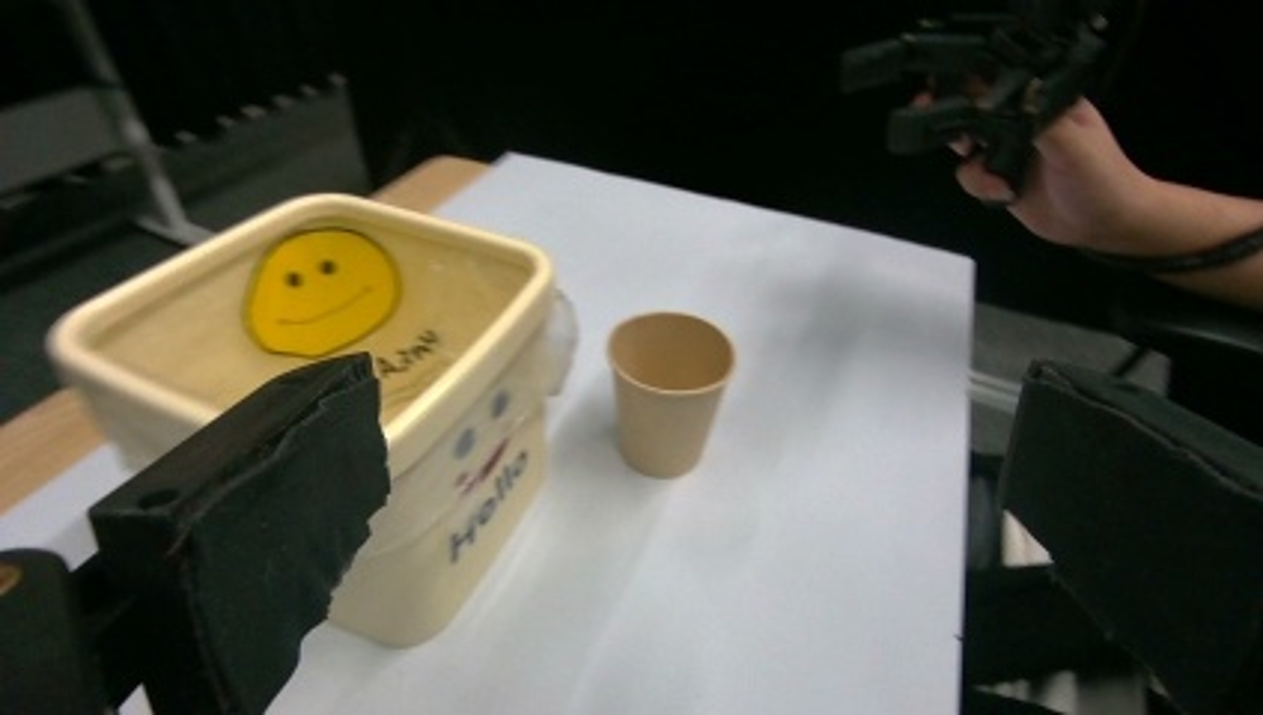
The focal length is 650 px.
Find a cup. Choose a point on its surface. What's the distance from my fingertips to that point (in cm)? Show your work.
Where the fingertips would meet: at (686, 400), depth ~ 11.4 cm
Cup: at (671, 356), depth ~ 41.5 cm
Ahead = object depth - fingertip depth = 41.5 - 11.4 = 30.1 cm
Right of the fingertips ~ 1.6 cm
Down from the fingertips ~ -0.9 cm
Distance = sqrt(ahead**2 + right**2 + down**2) = sqrt(30.1**2 + 1.6**2 + (-0.9)**2) = 30.2 cm
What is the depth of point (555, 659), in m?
0.312
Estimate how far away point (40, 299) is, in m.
1.582
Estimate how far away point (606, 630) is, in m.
0.324
